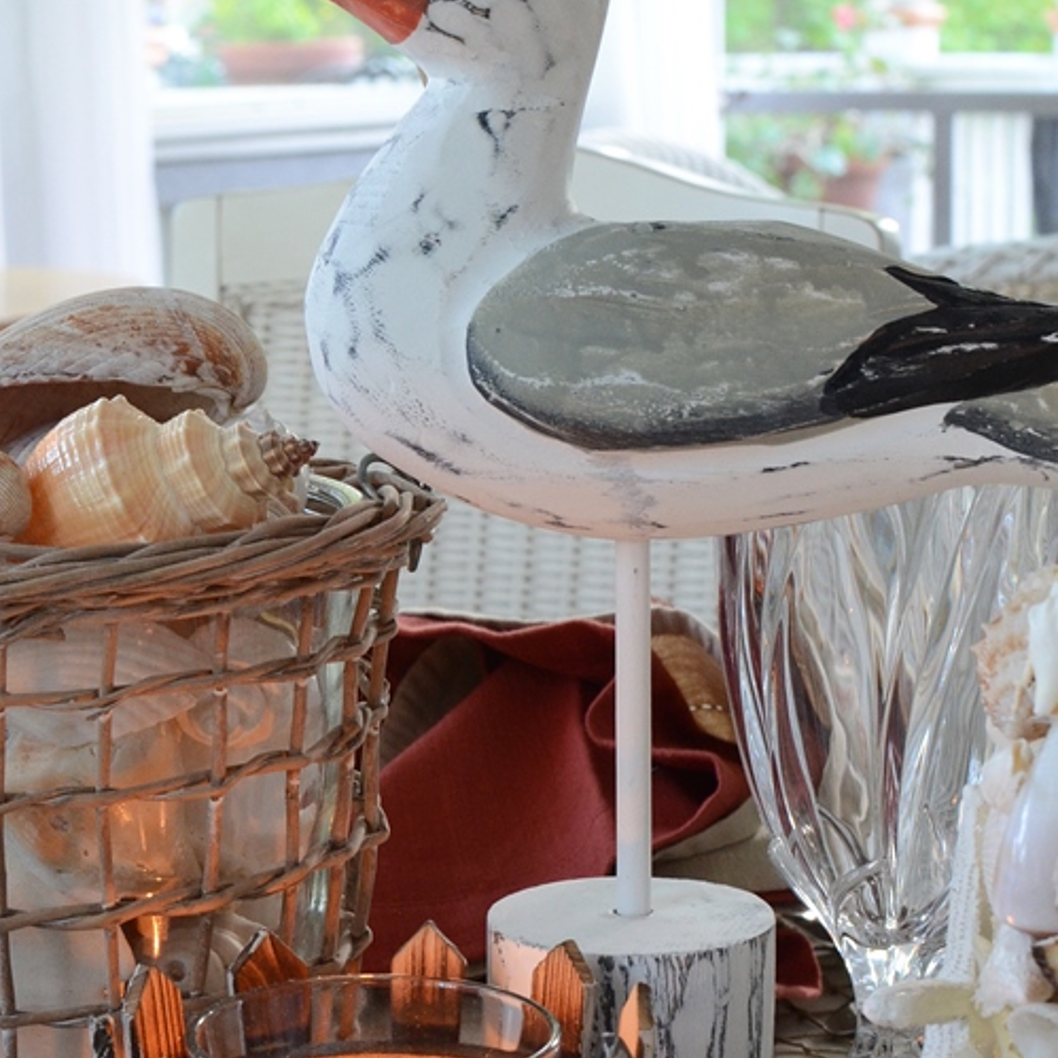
Prompt: Tell me the actual length of the white metal stand rod at (x=630, y=728). Answer in centimetres. Return JSON.
Response: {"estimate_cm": 9.5}

Prompt: What's the range from the camera to the white starfish at (x=942, y=1027)? Answer in centimetres. Return JSON.
Response: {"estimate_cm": 70.4}

Prompt: How wide is the white metal stand rod at (x=630, y=728) where the fingers would close on it? Answer in centimetres. Return JSON.
Response: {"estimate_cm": 0.8}

Prompt: For this photo, is the white metal stand rod at (x=630, y=728) or the rust orange napkin at (x=526, y=777) closer to the camera? Return JSON.
Response: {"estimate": "white metal stand rod"}

